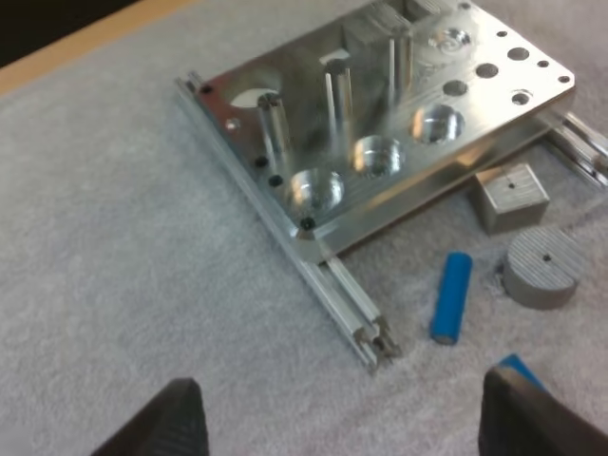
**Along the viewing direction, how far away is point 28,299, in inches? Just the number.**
17.6

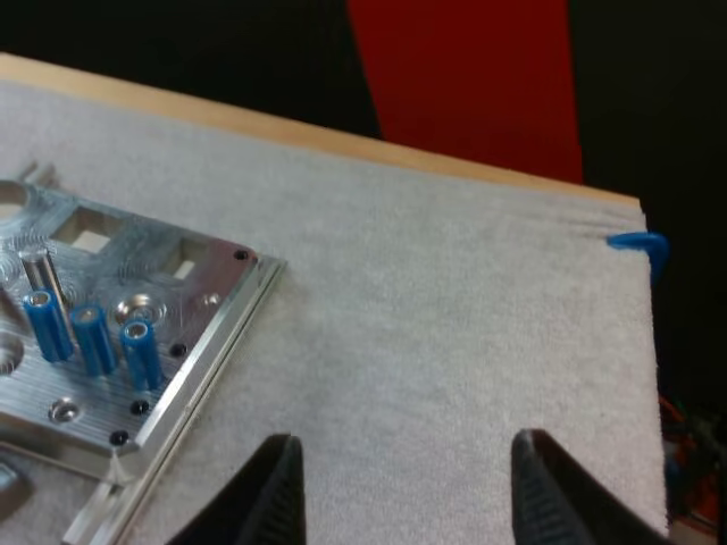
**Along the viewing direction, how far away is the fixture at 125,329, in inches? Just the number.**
15.6

